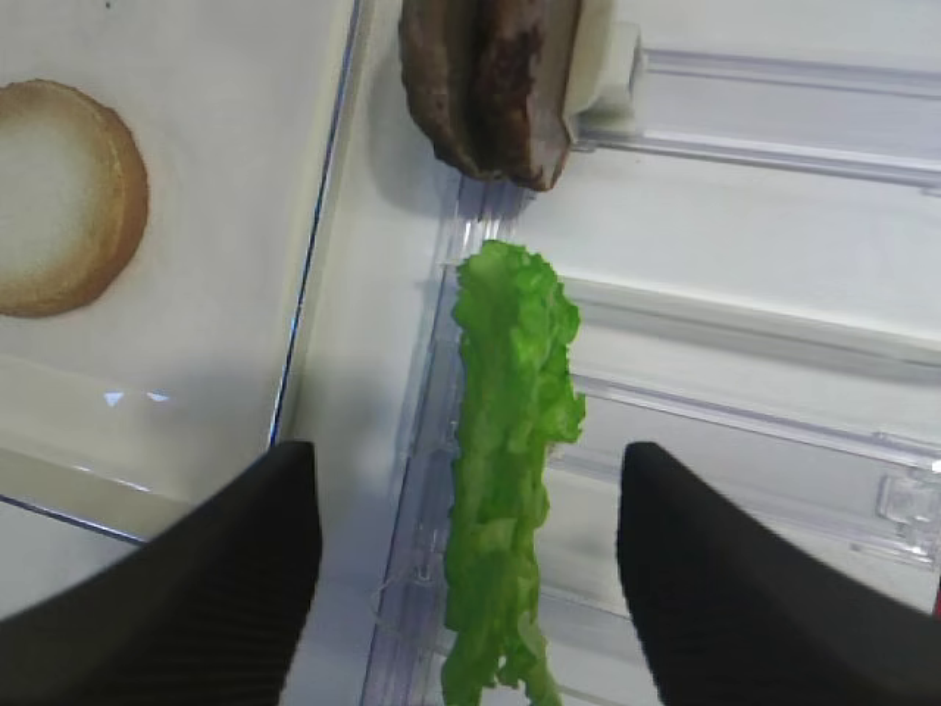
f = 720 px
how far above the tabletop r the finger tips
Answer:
0.133 metres
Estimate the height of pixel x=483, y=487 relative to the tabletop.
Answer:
0.097 metres
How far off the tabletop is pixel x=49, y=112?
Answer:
0.019 metres
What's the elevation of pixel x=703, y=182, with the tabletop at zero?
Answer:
0.000 metres
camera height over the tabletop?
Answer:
0.252 metres
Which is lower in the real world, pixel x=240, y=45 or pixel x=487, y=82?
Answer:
Pixel x=240, y=45
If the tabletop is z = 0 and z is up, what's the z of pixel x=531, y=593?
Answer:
0.103 metres
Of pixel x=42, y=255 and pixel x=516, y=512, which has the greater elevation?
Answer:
Pixel x=516, y=512
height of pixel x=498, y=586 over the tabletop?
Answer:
0.103 metres
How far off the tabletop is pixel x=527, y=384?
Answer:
0.103 metres
